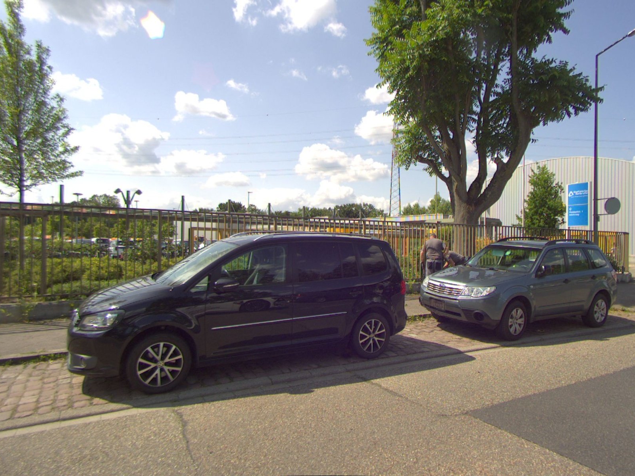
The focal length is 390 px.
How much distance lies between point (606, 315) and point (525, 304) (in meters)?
3.04

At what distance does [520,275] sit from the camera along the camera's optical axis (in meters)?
6.62

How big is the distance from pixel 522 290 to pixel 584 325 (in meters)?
1.84

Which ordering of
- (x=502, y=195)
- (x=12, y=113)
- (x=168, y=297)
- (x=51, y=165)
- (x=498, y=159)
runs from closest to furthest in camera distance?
1. (x=168, y=297)
2. (x=12, y=113)
3. (x=51, y=165)
4. (x=498, y=159)
5. (x=502, y=195)

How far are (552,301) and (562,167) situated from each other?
35999mm

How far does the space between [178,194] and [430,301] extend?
51.6ft

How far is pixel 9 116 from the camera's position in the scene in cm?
745

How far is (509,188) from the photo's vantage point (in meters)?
40.6

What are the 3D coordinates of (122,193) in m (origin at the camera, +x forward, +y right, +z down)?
(18.03, -8.85, -1.95)

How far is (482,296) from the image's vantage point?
6237mm

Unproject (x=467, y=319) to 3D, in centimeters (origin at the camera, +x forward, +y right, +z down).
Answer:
(738, 288, 149)

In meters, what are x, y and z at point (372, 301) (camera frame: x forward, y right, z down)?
(5.55, 0.79, 0.87)

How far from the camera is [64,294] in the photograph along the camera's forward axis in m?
8.18

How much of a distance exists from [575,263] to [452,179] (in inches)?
237

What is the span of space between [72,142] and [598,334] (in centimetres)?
1070

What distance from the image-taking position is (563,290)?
23.5 ft

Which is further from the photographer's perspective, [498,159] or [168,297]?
[498,159]

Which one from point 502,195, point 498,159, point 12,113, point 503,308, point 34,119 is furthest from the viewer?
point 502,195

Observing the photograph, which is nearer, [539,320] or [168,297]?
[168,297]

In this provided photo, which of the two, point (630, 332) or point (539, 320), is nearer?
point (630, 332)

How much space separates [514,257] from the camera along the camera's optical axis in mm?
8220

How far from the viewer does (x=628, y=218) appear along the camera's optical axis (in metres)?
32.7

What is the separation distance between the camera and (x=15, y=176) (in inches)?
318
